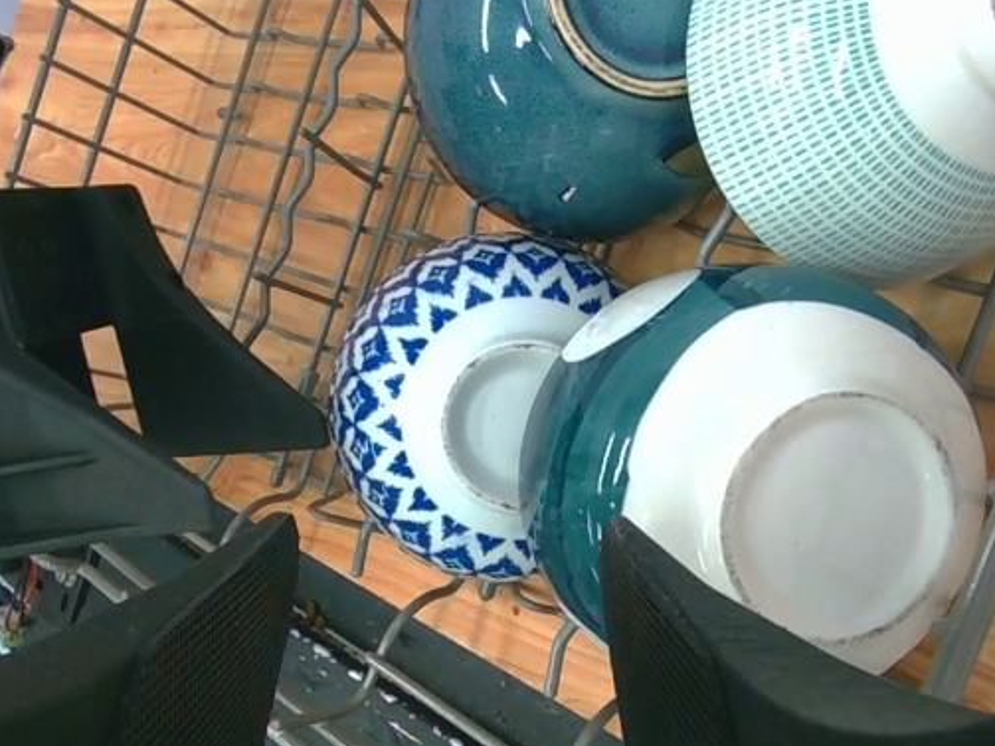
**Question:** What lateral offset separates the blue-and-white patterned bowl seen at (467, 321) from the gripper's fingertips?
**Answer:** 0.002 metres to the right

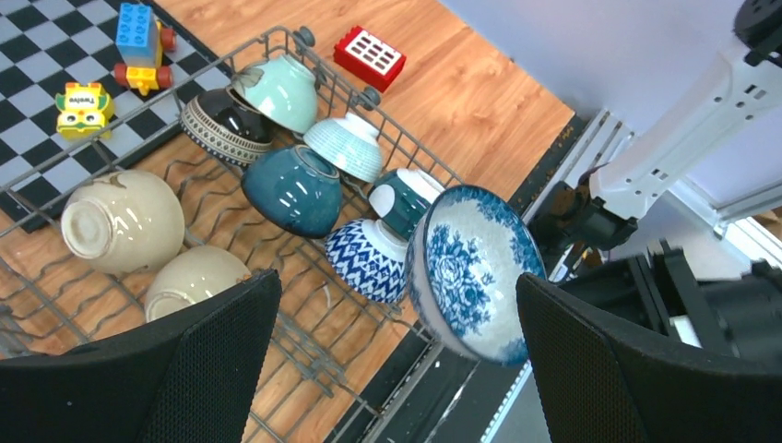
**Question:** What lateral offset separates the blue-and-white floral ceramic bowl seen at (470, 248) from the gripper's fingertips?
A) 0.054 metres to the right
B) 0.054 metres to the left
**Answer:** A) 0.054 metres to the right

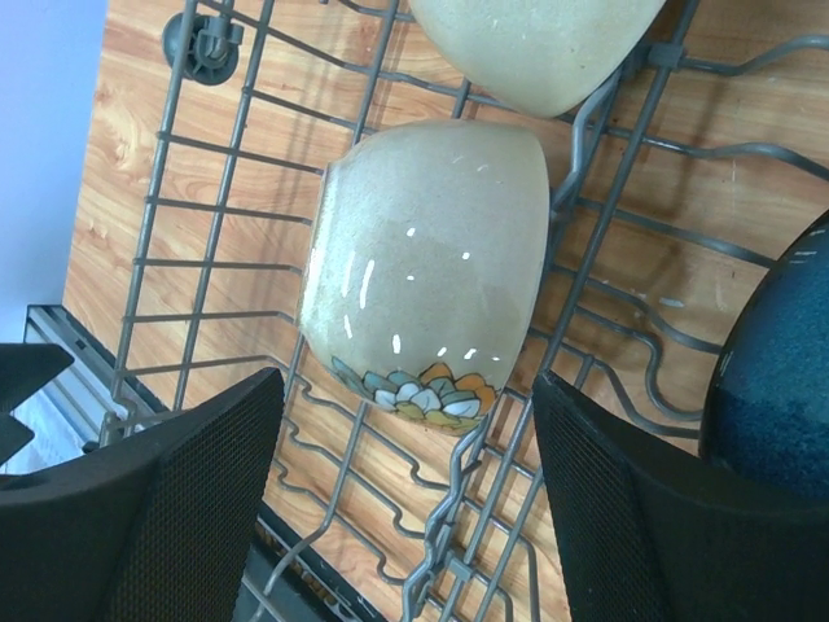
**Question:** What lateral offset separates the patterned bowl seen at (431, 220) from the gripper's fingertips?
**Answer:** 0.007 metres to the right

